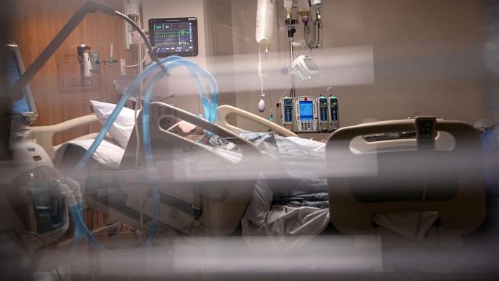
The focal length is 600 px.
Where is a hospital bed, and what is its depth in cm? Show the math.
Location: (364, 177)
Opposite edges: (34, 130), (482, 188)
Size in the image = √((482 − 34)² + (188 − 130)²) = 452 px
Actual size ≈ 175.3 cm
Distance from the camera = focal length × actual size / size in the image = 600 × 175.3 / 452 = 232.7 cm
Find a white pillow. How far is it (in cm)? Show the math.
Location: (118, 124)
Opposite edges: (95, 100), (129, 138)
Size in the image = √((129 − 95)² + (138 − 100)²) = 51 px
Actual size ≈ 25.8 cm
Distance from the camera = focal length × actual size / size in the image = 600 × 25.8 / 51 = 303.5 cm
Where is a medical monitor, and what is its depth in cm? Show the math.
Location: (11, 78)
Opposite edges: (8, 43), (29, 124)
Size in the image = √((29 − 8)² + (124 − 43)²) = 84 px
Actual size ≈ 35.6 cm
Distance from the camera = focal length × actual size / size in the image = 600 × 35.6 / 84 = 254.3 cm
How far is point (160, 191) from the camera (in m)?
2.530
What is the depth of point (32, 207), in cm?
249.2
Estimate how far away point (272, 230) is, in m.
2.477
